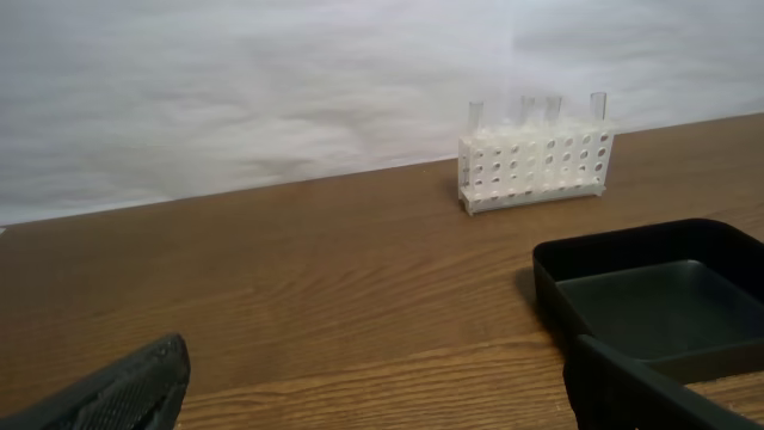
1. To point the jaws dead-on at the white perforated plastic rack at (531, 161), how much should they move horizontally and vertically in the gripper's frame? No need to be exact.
16 cm to the right, 7 cm down
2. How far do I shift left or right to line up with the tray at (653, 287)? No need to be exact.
24 cm to the right
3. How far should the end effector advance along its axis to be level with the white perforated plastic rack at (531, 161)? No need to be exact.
Roughly 38 cm
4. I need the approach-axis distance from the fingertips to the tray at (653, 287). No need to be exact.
Roughly 22 cm
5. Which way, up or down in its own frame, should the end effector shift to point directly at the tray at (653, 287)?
Down
